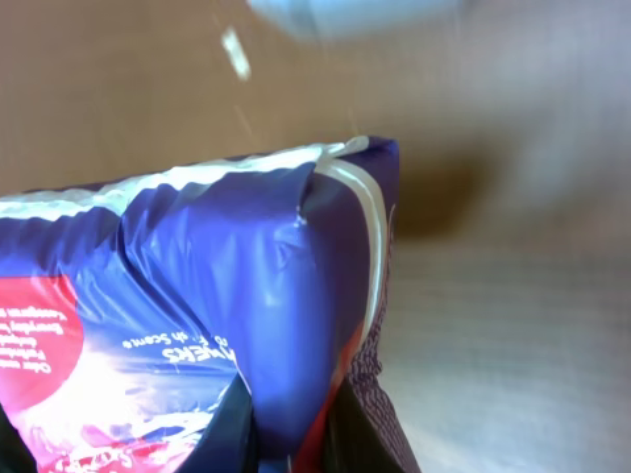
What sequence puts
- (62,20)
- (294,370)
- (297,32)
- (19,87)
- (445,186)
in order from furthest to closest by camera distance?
(19,87)
(62,20)
(297,32)
(445,186)
(294,370)

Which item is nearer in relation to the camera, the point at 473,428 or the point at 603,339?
the point at 603,339

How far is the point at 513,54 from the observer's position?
0.185 meters

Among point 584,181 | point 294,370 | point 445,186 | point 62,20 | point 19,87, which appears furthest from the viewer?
point 19,87

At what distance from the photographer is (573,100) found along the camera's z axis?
17.7 centimetres

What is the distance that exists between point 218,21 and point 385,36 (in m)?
0.114

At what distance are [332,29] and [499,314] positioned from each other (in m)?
0.166

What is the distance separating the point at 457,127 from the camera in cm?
20.1

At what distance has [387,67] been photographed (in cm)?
21.3

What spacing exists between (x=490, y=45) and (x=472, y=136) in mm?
39

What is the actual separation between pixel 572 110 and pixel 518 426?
0.145m

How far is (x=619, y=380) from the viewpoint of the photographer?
185 millimetres

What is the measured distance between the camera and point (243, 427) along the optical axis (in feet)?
0.217

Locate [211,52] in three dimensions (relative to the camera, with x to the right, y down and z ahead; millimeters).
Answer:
(-67, -118, 269)

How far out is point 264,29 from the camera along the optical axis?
246 millimetres

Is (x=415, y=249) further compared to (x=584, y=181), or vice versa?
(x=415, y=249)

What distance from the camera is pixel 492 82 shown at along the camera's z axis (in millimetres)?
191

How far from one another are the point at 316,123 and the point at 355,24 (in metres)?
0.053

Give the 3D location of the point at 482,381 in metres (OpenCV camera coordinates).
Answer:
(0.082, 0.071, 0.214)

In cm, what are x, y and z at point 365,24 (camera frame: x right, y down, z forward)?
(2.5, -10.6, 21.5)

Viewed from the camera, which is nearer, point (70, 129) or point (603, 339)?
point (603, 339)

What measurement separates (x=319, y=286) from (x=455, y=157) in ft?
0.509

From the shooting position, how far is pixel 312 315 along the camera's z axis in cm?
7.0
